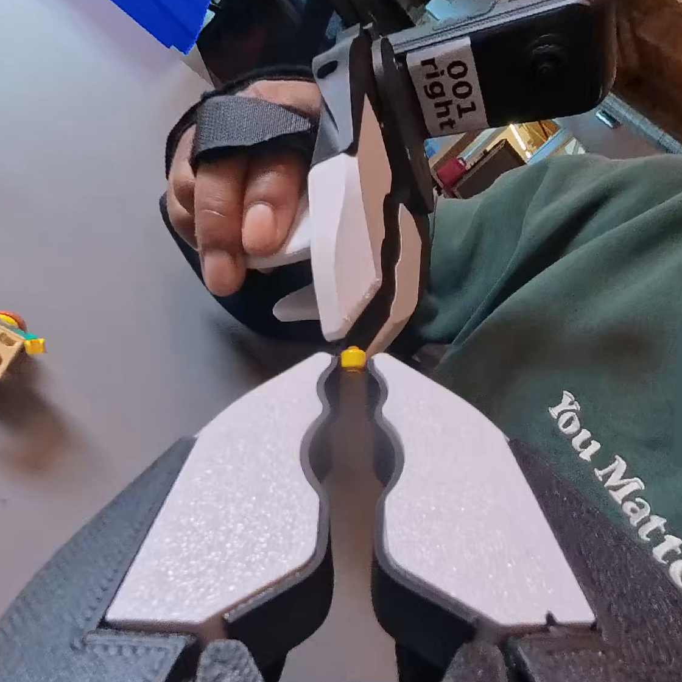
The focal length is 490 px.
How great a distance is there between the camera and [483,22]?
0.206 meters

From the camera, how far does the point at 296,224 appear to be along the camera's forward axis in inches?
6.71

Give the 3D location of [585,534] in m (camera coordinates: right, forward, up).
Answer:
(0.038, 0.072, -0.031)

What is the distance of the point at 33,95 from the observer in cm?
29.7

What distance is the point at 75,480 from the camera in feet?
0.505

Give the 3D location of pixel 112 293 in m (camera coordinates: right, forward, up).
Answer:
(-0.103, 0.230, 0.019)

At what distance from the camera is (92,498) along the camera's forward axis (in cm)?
15.3

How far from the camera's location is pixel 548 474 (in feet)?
0.278

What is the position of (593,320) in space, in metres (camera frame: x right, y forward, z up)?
(0.150, 0.288, 0.009)

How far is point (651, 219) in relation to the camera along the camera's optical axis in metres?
0.299

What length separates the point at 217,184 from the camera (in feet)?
0.558

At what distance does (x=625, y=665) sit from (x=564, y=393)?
23.9cm

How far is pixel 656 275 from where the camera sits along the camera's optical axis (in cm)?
28.3
